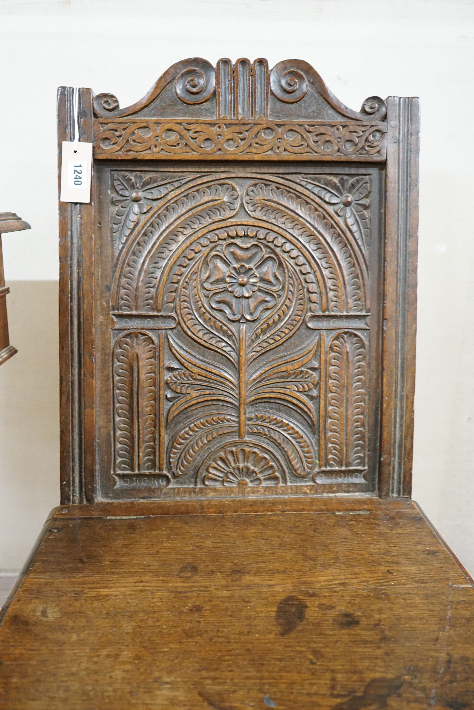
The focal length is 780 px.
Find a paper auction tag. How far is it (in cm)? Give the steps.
Position in the image: (76, 172)
Edge pixels: (74, 202), (77, 143)
Size in the image = √((77 − 74)² + (202 − 143)²) = 59 px
Actual size ≈ 7.6 cm
Distance = focal length × actual size ÷ size in the image = 780 × 7.6 ÷ 59 = 100.5 cm
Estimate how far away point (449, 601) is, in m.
0.856
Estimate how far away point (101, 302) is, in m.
1.043
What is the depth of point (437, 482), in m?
1.433
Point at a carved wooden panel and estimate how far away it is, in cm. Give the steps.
Position in the image: (239, 288)
Edge pixels: (218, 494), (261, 61)
Size in the image = √((261 − 218)² + (494 − 61)²) = 435 px
Actual size ≈ 58.8 cm
Distance = focal length × actual size ÷ size in the image = 780 × 58.8 ÷ 435 = 105.4 cm
